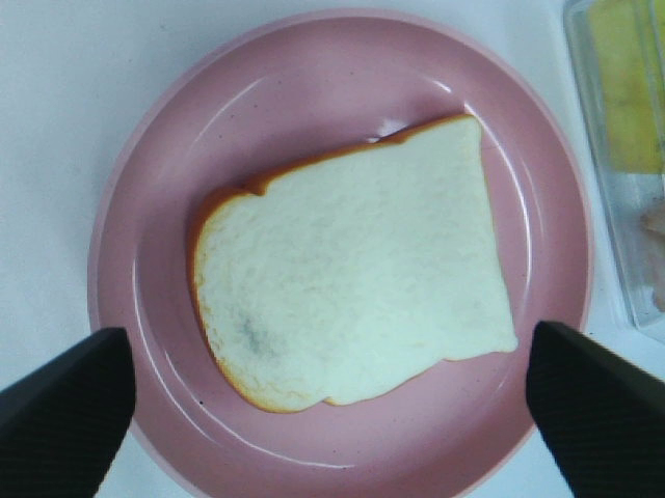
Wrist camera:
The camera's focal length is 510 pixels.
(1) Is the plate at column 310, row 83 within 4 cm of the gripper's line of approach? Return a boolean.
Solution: false
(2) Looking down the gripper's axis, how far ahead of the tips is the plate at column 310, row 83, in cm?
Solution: ~11.9 cm
